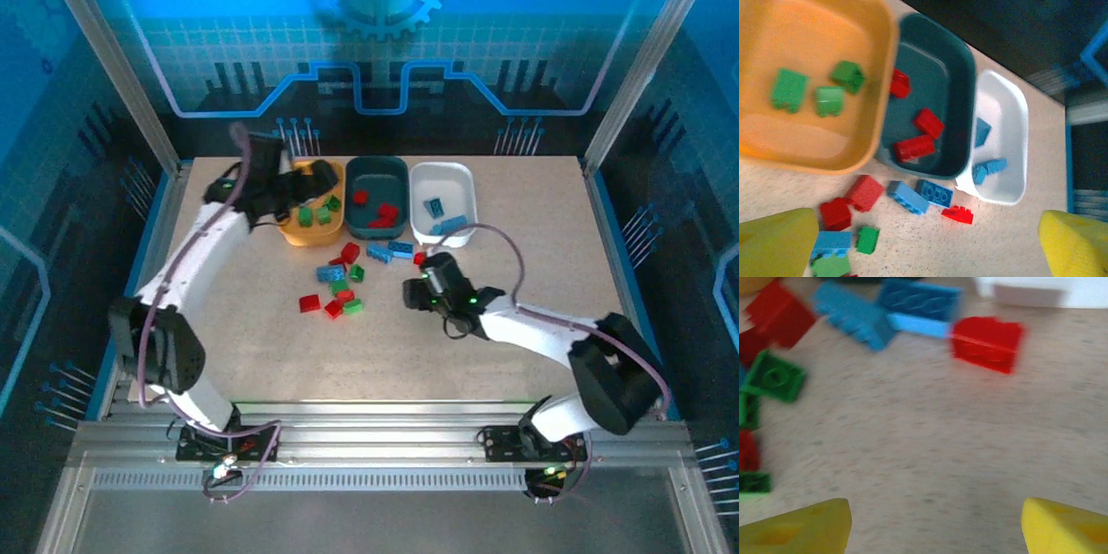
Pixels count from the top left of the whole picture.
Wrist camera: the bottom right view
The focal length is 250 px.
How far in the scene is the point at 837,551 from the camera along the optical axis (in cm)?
8.3

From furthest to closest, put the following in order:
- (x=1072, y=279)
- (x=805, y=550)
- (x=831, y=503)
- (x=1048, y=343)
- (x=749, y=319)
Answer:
(x=749, y=319) → (x=1048, y=343) → (x=1072, y=279) → (x=831, y=503) → (x=805, y=550)

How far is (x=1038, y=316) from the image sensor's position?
0.616ft

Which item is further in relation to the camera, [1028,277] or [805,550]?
[1028,277]

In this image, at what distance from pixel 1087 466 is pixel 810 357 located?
0.231 meters

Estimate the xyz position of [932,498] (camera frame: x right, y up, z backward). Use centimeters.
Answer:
(0.6, -5.6, -16.5)

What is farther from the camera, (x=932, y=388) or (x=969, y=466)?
(x=932, y=388)

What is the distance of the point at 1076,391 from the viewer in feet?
0.544

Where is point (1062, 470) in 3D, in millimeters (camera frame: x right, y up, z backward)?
(89, -35, -154)

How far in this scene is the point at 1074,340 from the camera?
17.7cm

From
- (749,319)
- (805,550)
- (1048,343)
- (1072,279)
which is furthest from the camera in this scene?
(749,319)

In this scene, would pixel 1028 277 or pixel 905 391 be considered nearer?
pixel 1028 277

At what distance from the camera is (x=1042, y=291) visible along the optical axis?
6.50 inches

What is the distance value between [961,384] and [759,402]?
174 mm

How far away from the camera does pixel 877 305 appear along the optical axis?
0.194m

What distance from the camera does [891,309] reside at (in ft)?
0.632

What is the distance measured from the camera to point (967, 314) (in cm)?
20.1

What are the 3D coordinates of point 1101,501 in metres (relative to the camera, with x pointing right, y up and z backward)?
(0.108, -0.052, -0.144)

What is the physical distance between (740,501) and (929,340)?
194mm

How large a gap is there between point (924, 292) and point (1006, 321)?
0.068m

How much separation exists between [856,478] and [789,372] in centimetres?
10.1

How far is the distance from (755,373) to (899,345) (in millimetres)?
109

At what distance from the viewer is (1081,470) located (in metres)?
0.151
